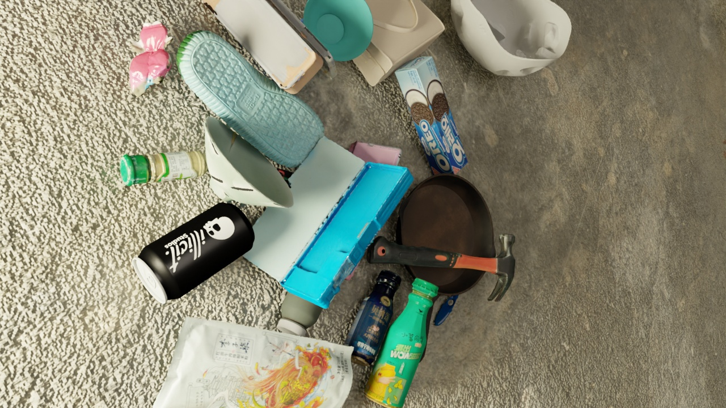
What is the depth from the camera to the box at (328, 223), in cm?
79.4
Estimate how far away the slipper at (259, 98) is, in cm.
78.9
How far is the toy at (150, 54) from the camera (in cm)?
72.6
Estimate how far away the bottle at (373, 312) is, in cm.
86.6
